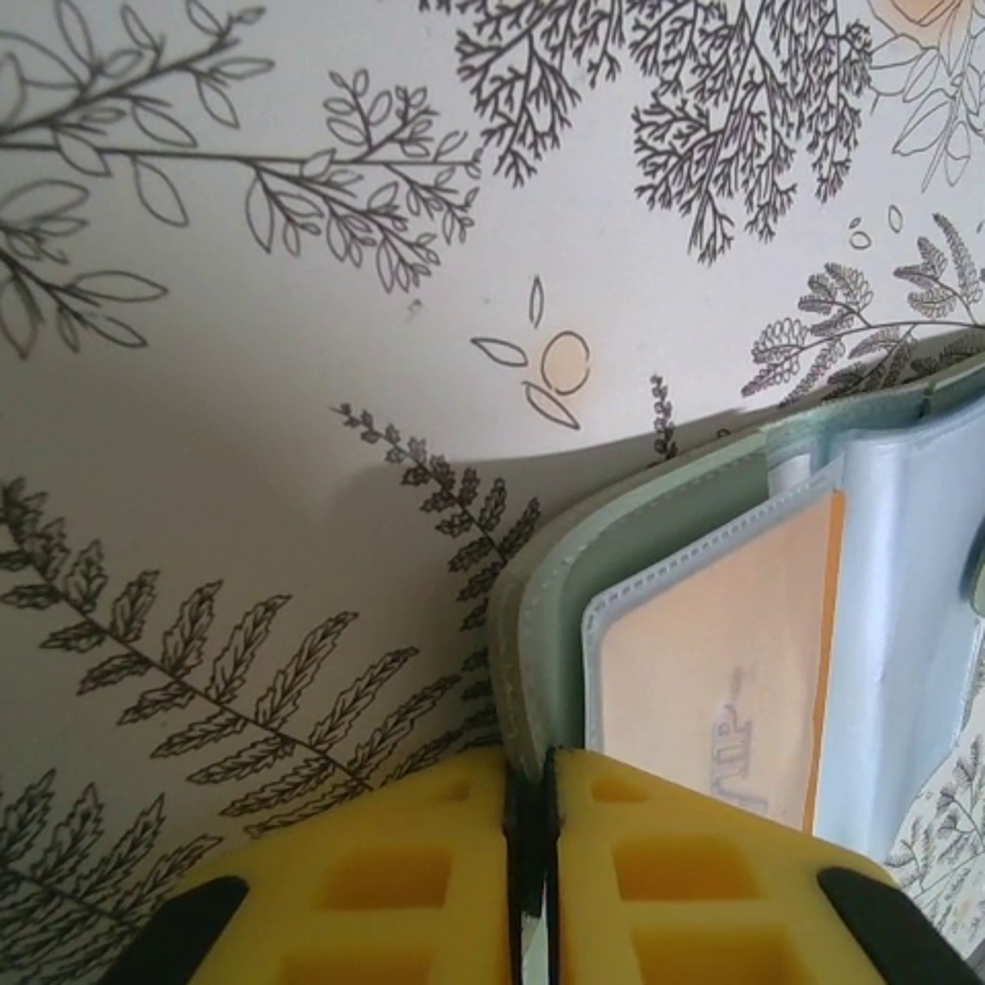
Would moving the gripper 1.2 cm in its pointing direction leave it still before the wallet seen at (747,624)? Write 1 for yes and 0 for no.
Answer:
1
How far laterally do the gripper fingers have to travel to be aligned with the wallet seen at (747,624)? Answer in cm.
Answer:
Maybe 3.2 cm right.
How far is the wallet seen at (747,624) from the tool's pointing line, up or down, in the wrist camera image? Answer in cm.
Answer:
0.3 cm up in the wrist view.
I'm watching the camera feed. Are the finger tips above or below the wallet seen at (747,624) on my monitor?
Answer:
The finger tips appear below the wallet seen at (747,624) in the picture.
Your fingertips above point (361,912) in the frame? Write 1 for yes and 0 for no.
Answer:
1.
